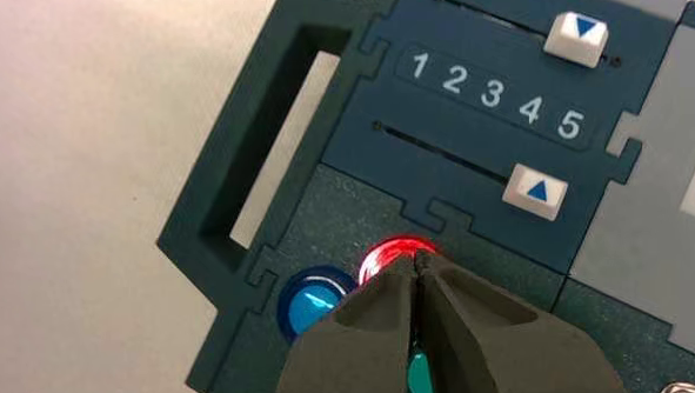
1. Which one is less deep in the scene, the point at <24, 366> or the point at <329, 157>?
The point at <329, 157>
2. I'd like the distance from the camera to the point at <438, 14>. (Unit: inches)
7.4 inches
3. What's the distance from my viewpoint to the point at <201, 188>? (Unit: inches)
8.0 inches
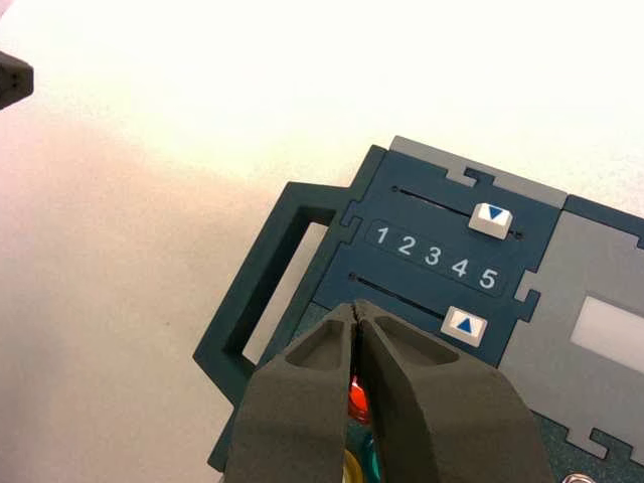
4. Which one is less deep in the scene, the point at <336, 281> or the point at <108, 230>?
The point at <336, 281>
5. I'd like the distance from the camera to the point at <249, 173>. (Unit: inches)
14.6 inches
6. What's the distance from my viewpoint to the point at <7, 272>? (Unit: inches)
15.6 inches
